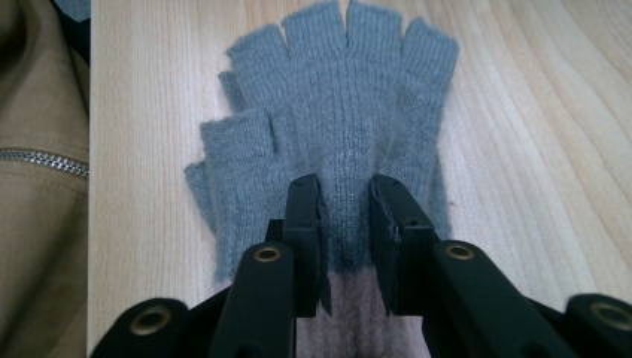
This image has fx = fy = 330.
dist the tan zipped sleeve at (36, 170) to the spot at pixel (124, 78): 6.3 cm
depth reading for the spot at pixel (601, 197): 14.0 cm
depth to the top glove at (343, 112): 10.9 cm
nearer to lens (the tan zipped sleeve at (36, 170) / the spot at pixel (270, 142)): the spot at pixel (270, 142)
